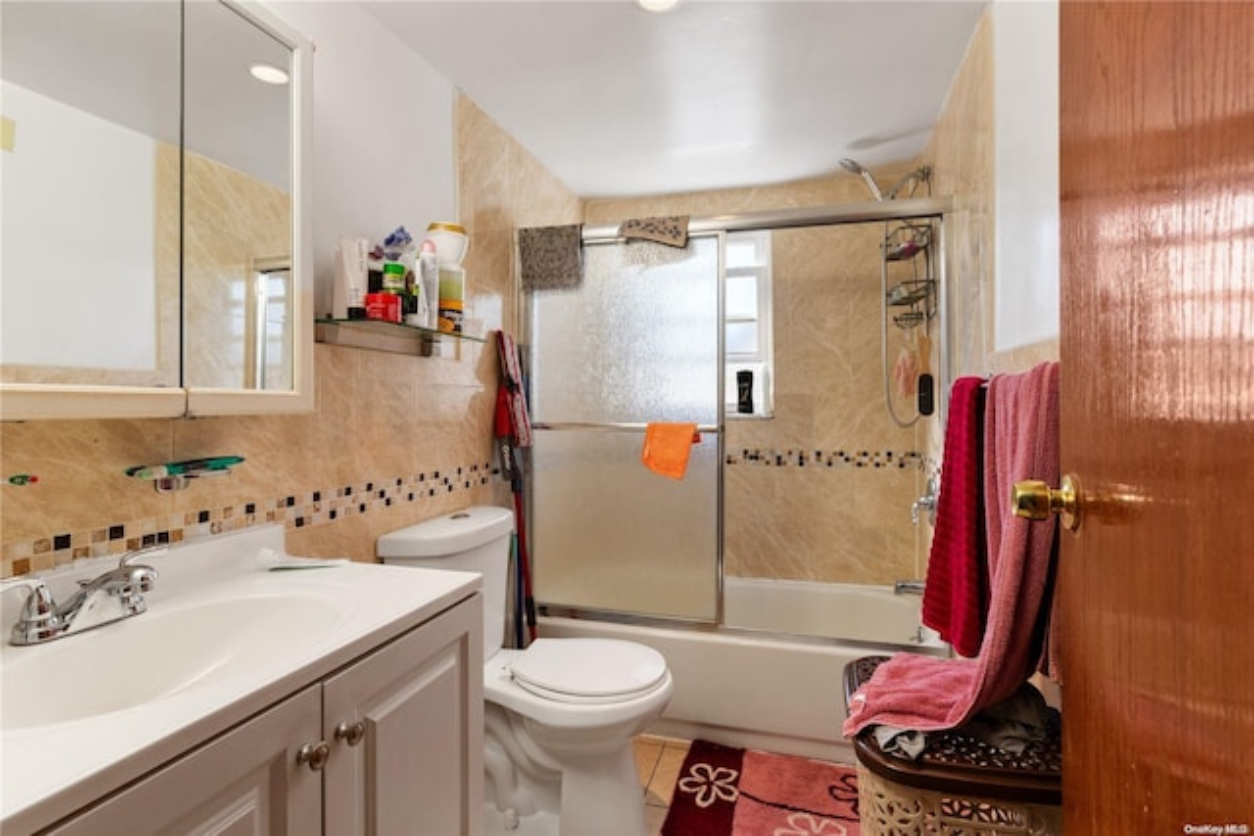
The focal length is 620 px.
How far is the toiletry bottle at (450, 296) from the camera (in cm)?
174.6
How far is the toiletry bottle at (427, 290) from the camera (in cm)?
163.5
